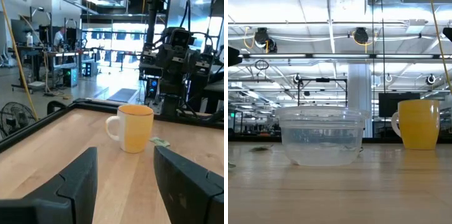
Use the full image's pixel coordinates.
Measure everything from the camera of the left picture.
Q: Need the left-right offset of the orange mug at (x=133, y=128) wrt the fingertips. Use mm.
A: 53 millimetres to the right.
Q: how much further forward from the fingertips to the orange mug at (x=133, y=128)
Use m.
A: 0.337 metres.
